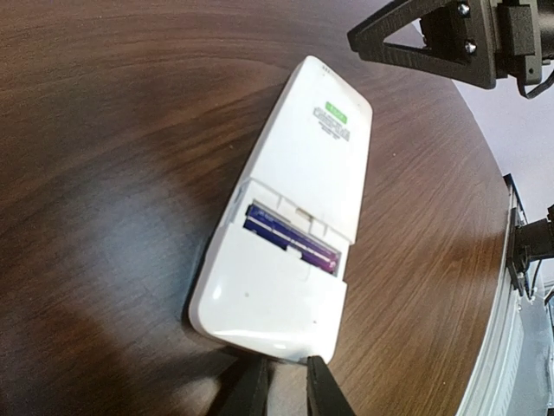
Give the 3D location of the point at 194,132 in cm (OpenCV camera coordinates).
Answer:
(-3.7, -3.5, 11.4)

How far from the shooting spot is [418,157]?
0.23 metres

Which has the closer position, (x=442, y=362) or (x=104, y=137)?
(x=104, y=137)

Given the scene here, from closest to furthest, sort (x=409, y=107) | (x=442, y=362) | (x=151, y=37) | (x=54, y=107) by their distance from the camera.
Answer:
(x=54, y=107), (x=151, y=37), (x=442, y=362), (x=409, y=107)

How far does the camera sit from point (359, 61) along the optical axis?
22.8 centimetres

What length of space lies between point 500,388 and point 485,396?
0.06 meters

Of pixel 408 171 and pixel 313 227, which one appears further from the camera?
pixel 408 171

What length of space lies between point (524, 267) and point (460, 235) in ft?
0.75

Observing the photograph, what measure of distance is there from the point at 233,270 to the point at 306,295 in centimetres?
2.8

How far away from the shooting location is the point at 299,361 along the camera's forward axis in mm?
91

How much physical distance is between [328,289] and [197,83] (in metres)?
0.11

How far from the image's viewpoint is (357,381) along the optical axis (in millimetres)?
121

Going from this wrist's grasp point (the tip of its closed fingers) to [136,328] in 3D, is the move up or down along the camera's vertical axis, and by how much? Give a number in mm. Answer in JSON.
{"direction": "up", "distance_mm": 18}

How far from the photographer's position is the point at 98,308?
75 mm

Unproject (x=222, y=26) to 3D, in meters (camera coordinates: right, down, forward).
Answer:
(-0.036, -0.113, 0.145)

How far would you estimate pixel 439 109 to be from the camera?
32.2 cm

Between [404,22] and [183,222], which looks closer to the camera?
[183,222]

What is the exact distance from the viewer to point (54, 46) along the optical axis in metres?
0.09

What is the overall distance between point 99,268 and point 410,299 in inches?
6.43

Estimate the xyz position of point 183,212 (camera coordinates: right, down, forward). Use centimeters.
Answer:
(-3.7, -0.2, 10.2)

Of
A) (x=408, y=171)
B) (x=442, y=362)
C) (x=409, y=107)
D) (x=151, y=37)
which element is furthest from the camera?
(x=409, y=107)

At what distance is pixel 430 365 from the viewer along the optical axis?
15.7 cm

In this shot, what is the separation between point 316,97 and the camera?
5.43 inches

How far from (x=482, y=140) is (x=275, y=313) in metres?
0.54

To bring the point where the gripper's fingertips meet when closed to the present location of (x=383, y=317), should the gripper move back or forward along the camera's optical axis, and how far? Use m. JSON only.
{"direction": "forward", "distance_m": 0.050}

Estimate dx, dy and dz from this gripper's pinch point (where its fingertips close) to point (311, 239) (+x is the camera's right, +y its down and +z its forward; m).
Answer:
(0.009, -0.045, 0.015)

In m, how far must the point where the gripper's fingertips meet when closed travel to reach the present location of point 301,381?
0.02
